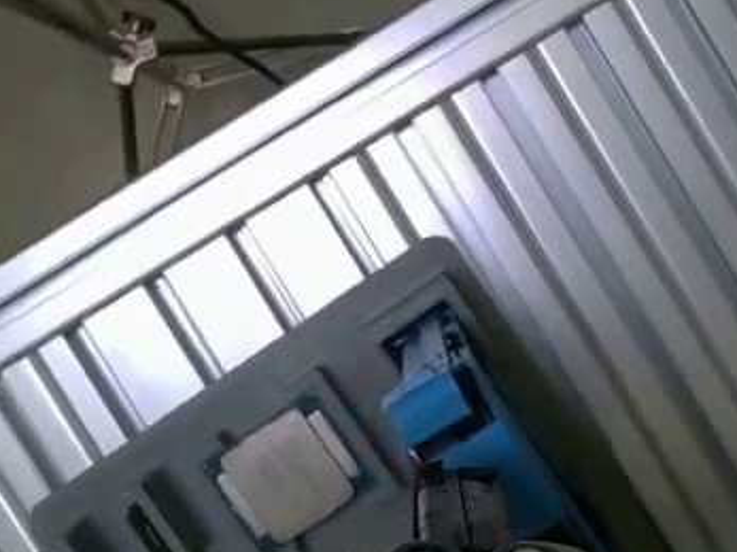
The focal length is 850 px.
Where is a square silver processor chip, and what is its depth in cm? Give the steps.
Location: (285, 476)
Opposite edges: (236, 510), (340, 441)
Size in pixels = √((340 - 236)² + (510 - 441)²) = 125 px
Real size ≈ 5.0 cm
Depth = focal length · real size / size in pixels = 850 · 5.0 / 125 = 34.0 cm
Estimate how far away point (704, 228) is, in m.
0.347
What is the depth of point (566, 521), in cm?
18.7
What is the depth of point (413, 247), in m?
0.341
